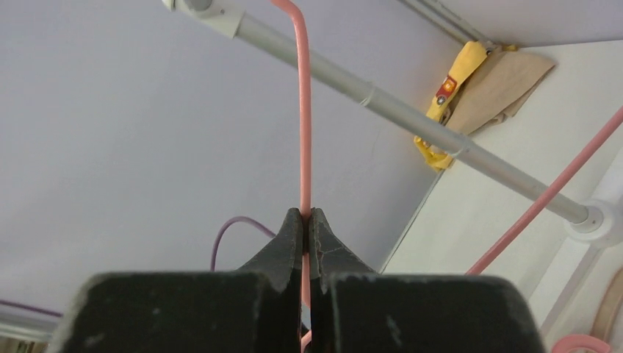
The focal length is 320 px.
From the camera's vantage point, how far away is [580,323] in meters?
0.391

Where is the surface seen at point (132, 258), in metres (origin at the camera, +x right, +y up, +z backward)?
(-0.410, -0.187, -0.729)

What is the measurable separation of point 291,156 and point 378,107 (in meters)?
0.442

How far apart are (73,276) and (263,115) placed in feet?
1.860

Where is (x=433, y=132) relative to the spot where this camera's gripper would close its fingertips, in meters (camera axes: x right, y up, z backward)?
(0.124, 0.061, -0.167)

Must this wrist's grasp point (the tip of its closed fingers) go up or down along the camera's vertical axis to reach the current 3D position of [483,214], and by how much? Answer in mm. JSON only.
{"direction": "down", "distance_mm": 51}

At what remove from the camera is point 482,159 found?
0.335 metres

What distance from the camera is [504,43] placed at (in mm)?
673

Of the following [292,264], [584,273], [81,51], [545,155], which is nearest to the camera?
[292,264]

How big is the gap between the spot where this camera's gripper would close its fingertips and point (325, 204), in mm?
635

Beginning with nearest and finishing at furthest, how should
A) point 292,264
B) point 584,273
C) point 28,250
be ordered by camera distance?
point 292,264 → point 584,273 → point 28,250

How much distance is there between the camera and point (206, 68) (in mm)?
630

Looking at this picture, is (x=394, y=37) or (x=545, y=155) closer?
(x=545, y=155)

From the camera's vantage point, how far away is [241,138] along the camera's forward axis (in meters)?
0.690

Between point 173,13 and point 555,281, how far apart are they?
2.462ft

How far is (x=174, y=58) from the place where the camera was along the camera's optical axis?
0.613 meters

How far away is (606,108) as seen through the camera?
1.514 feet

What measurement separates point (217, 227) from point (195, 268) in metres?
0.122

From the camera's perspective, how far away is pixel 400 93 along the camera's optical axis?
2.387ft

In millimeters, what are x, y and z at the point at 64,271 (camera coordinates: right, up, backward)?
(-552, -210, -707)

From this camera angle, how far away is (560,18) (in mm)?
509

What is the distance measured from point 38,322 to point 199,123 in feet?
1.939

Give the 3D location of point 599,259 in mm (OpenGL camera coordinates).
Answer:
(367, -104, -399)

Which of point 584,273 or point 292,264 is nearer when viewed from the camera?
point 292,264

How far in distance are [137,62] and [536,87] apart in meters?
0.752

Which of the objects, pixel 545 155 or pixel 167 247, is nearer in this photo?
pixel 545 155

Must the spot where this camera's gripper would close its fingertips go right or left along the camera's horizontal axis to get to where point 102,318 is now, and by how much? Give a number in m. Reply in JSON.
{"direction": "left", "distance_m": 0.019}
